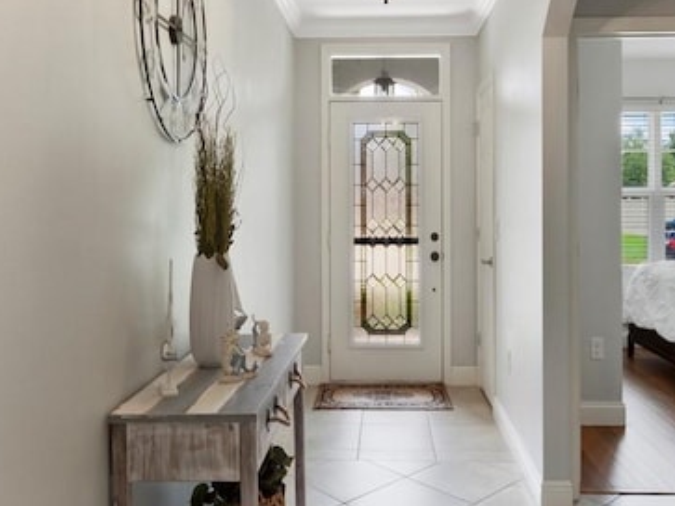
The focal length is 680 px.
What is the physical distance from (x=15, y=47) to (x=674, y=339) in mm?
4689

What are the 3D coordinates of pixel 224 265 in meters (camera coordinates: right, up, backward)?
(-0.34, -0.03, -2.06)

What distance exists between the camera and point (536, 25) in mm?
2885

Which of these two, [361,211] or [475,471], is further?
[361,211]

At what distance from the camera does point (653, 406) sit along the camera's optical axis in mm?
4353

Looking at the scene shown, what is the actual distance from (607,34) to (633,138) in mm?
4375

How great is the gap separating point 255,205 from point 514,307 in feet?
4.82

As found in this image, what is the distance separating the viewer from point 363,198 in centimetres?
496

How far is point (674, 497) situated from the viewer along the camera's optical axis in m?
3.08

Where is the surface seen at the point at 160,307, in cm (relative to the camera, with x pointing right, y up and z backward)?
(-54, -16, -210)

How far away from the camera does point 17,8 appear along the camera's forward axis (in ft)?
4.22

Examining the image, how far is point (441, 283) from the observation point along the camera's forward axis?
495 cm

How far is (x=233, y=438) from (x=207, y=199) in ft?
2.40

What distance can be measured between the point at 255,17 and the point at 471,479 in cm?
251

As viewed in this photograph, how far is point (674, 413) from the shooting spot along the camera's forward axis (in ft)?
13.8

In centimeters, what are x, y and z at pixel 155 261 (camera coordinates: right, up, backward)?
(-54, -2, -203)

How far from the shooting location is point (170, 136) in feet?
6.93

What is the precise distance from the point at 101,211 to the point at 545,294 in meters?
1.93

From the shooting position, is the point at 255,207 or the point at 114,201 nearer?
the point at 114,201

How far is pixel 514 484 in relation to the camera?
127 inches

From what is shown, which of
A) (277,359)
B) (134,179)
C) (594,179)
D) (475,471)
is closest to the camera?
(134,179)

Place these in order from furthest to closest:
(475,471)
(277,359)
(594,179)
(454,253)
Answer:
1. (454,253)
2. (594,179)
3. (475,471)
4. (277,359)

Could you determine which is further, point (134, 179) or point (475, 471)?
point (475, 471)
